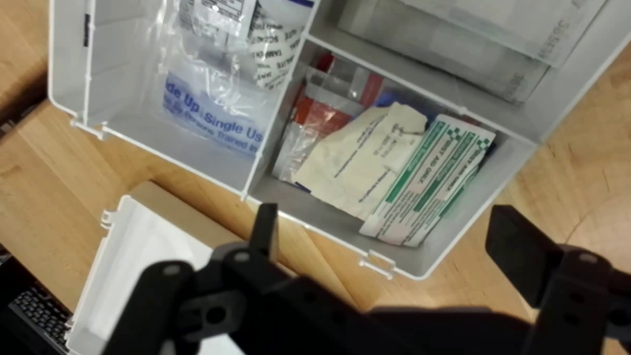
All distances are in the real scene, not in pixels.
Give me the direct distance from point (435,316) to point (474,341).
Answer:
1 centimeter
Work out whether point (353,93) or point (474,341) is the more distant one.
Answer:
point (353,93)
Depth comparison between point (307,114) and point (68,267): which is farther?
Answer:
point (68,267)
